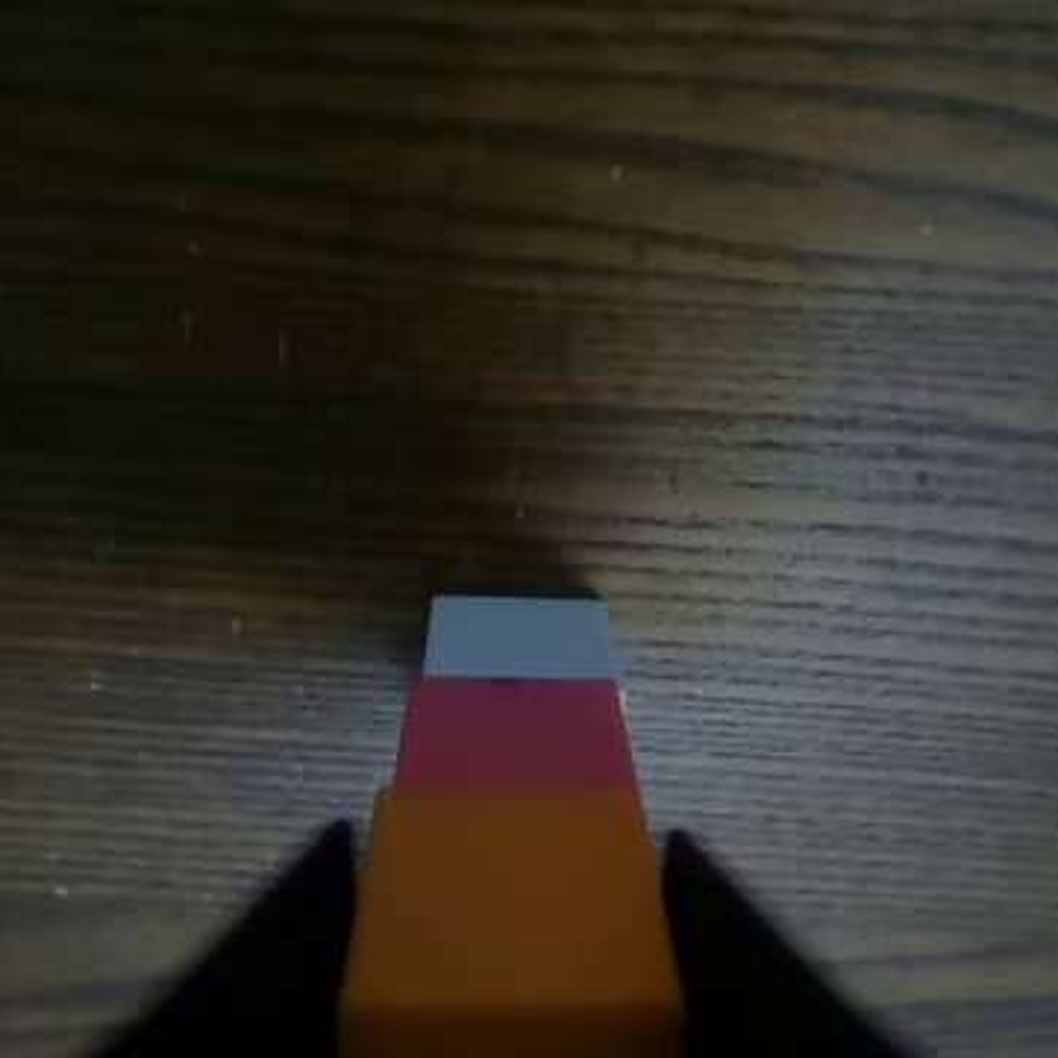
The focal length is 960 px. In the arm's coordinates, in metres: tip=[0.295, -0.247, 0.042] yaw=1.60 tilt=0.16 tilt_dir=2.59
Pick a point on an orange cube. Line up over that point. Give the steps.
Orange cube: pixel (509, 965)
Going straight down, the gripper lands at: (487, 653)
Error right in the image: about 0.000 m
Error up in the image: about 0.012 m (as if seen from straight overhead; perspective puts the point's pixel below the landing spot)
Image right, in the arm's axes = (cos(yaw), sin(yaw)) = (cos(1.60), sin(1.60)) = (-0.029, 1.000)
Image up, in the arm's axes = (-sin(yaw), cos(yaw)) = (-1.000, -0.029)
Move = error right * image right + error up * image up = 0.000 * (-0.029, 1.000) + 0.012 * (-1.000, -0.029) = (-0.012, 0.000) m
Target = tip + move = (0.295, -0.247) + (-0.012, 0.000) = (0.283, -0.247) m
Length of the move = sqrt((-0.012)^2 + 0.000^2) = 0.012 m
Lined up before the move (within 0.02 m)? 0.012 < 0.02, so yes
